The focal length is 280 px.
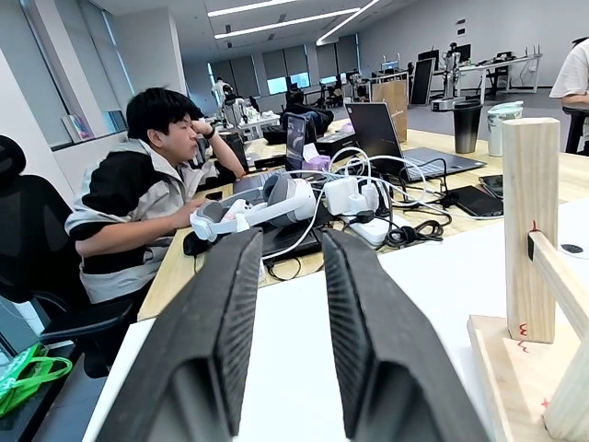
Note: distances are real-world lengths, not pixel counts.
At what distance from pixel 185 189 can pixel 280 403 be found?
36.16 inches

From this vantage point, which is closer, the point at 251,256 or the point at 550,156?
the point at 251,256

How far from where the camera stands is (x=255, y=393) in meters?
0.331

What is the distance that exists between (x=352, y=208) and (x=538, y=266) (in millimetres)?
445

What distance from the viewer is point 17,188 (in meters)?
0.900

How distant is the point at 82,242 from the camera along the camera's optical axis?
0.762 metres

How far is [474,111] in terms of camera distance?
0.948 meters

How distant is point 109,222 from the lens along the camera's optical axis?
2.592 feet

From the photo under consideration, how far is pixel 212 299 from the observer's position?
6.3 cm

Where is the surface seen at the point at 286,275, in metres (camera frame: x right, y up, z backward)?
(-0.012, -0.093, -0.542)

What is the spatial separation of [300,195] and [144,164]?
54.7 cm

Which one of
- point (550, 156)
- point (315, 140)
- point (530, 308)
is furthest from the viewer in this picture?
point (315, 140)

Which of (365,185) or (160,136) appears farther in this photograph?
(160,136)

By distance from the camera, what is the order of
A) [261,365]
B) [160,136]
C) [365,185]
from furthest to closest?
1. [160,136]
2. [365,185]
3. [261,365]

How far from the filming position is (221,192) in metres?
1.109

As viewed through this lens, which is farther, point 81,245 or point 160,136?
point 160,136

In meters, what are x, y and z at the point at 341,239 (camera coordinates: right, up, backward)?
(0.015, -0.004, -0.085)

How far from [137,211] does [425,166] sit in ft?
3.062

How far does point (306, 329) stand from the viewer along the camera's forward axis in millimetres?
403

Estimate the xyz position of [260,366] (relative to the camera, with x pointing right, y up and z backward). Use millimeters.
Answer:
(-41, -180, -363)

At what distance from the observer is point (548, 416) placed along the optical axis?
20.7cm

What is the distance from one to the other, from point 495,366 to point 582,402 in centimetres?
7.9

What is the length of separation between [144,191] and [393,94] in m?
1.103
